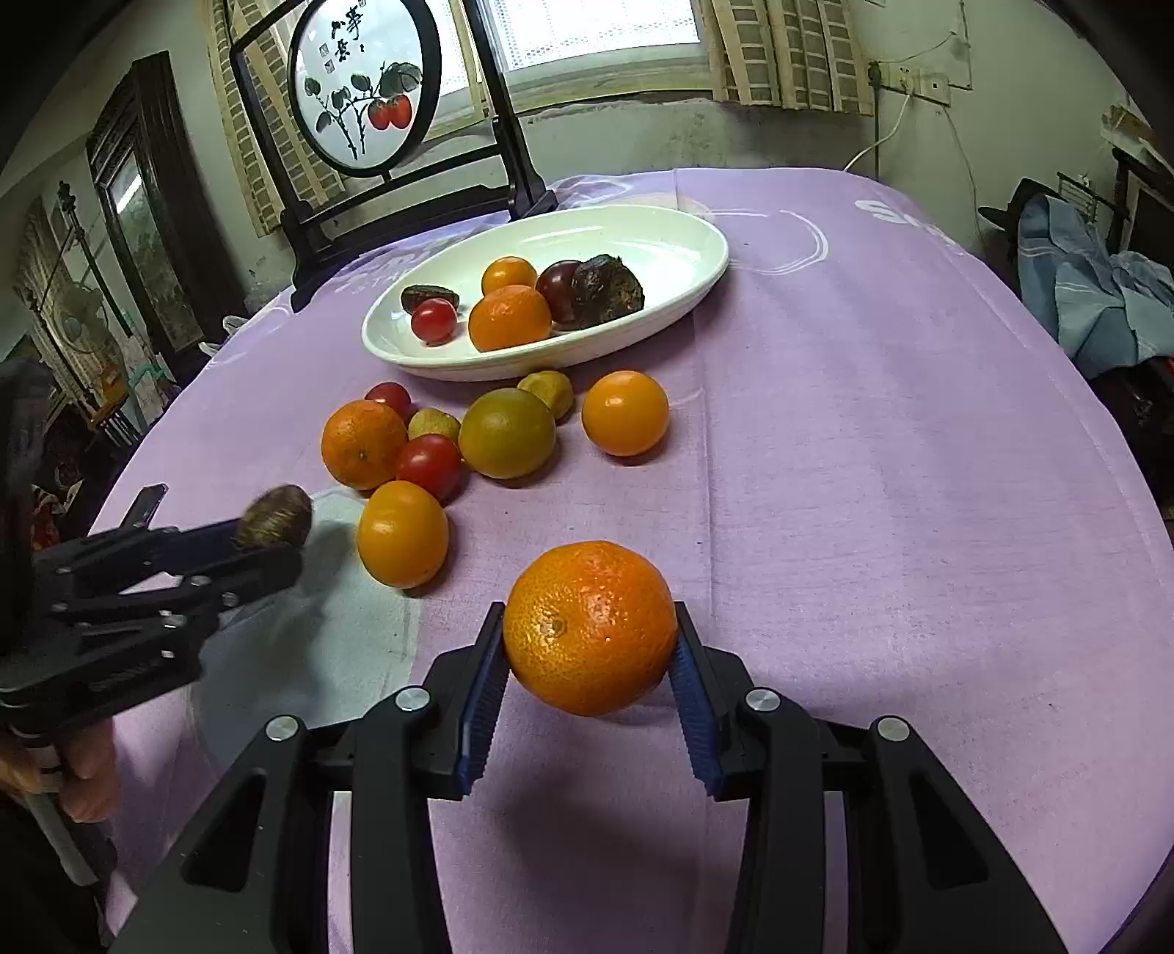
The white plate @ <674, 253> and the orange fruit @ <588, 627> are 0.294 m apart.
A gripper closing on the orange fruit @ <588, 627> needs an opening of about 0.041 m.
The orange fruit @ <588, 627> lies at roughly 0.095 m from the camera.
